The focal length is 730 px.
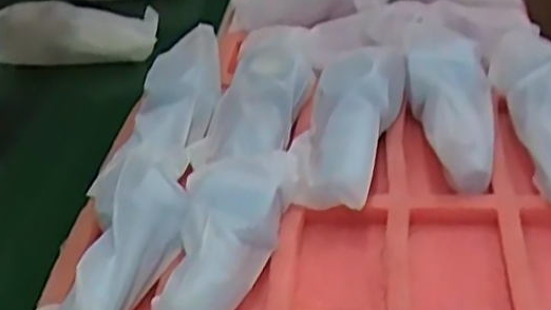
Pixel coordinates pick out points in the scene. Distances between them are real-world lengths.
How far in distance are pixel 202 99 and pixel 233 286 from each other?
22.9 cm

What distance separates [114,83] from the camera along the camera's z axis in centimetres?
90.5

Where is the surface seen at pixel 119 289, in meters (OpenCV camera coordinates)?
(-0.106, 0.091, 0.497)

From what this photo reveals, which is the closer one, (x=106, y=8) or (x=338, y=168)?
(x=338, y=168)

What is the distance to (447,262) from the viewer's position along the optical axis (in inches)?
21.01

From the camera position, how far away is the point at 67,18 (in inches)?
35.37

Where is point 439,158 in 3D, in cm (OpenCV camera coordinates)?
(13.3, 0.3, 59.3)

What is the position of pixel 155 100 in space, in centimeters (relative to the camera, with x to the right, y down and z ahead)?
(-11.0, -5.0, 67.1)

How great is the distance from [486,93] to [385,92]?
0.094 meters

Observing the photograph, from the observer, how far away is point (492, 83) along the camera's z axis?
661mm

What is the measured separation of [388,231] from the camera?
57.7cm

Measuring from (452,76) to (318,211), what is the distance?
0.564ft

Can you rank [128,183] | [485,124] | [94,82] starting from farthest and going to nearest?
[94,82]
[485,124]
[128,183]

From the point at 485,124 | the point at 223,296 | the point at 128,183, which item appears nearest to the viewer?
the point at 223,296

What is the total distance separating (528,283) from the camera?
0.516 metres

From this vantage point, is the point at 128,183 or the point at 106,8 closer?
the point at 128,183

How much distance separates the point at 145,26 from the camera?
35.47 inches

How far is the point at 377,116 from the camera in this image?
2.093 ft

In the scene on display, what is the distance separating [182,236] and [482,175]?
9.39 inches

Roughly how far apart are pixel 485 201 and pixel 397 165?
9.0 cm

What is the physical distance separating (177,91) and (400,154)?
20.8 cm

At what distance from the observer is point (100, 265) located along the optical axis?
507 millimetres

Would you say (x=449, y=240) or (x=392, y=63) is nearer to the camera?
(x=449, y=240)
